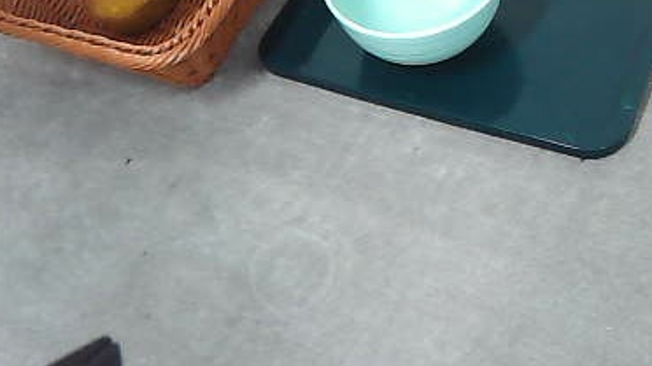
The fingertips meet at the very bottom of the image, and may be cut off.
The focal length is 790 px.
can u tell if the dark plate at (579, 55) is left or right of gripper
right
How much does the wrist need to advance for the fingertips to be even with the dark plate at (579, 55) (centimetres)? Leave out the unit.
40.2
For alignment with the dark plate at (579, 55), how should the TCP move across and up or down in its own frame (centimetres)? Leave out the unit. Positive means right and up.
11.0, -4.3
